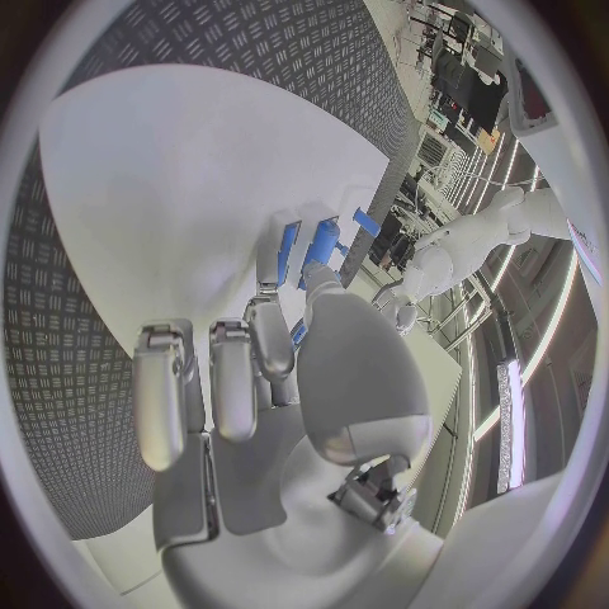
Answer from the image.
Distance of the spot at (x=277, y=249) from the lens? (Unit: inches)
Around 4.9 in

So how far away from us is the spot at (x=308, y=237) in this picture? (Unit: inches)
Around 5.8 in

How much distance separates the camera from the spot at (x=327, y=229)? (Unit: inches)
Around 5.6 in

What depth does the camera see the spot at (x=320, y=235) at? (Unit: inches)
Around 5.7 in

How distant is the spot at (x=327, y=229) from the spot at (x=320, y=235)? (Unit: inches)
Around 0.3 in

